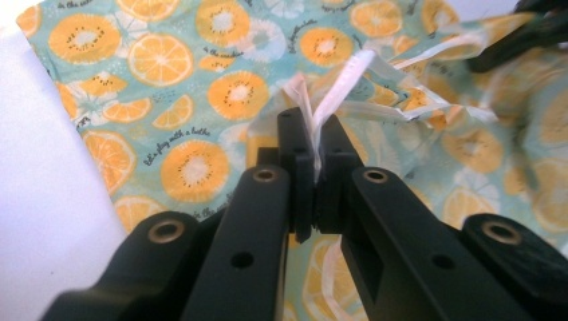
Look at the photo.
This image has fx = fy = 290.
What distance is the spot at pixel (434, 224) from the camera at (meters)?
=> roughly 0.063 m
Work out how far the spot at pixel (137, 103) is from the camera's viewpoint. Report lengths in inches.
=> roughly 8.0 in
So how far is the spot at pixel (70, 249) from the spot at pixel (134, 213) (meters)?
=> roughly 0.042 m
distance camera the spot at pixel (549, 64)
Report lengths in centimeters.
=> roughly 21.3 cm
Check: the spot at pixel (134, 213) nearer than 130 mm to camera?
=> nope
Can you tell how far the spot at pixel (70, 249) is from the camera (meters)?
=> roughly 0.171 m
